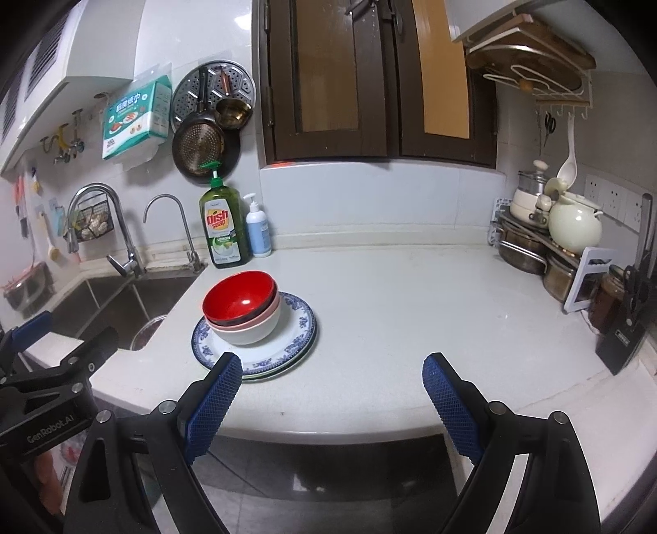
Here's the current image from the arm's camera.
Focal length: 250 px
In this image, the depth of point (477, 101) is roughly 532 millimetres.
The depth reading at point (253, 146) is 577 millimetres.
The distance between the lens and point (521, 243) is 525 millimetres.
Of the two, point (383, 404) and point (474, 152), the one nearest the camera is point (383, 404).
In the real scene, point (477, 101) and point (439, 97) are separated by 135 millimetres, point to point.
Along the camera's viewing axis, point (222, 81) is 450 millimetres out.
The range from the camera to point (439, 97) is 549 millimetres.
